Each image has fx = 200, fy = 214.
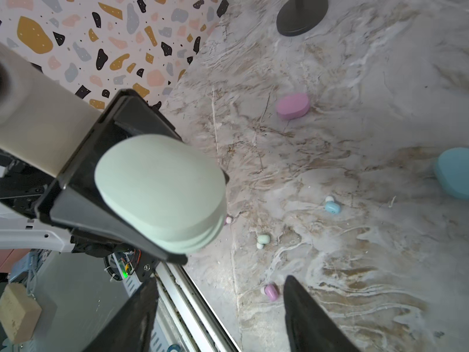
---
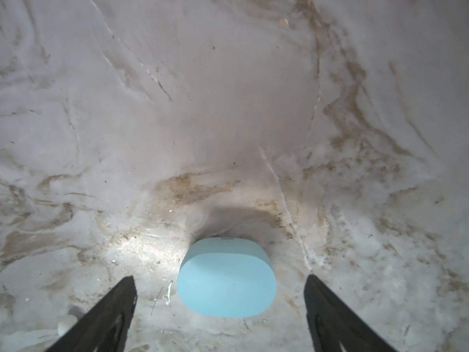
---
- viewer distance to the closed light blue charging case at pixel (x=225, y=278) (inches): 4.5
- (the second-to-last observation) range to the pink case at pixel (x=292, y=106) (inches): 15.4
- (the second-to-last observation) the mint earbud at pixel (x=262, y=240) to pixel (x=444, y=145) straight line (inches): 11.3
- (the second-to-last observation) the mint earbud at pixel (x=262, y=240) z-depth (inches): 13.5
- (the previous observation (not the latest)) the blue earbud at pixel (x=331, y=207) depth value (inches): 12.4
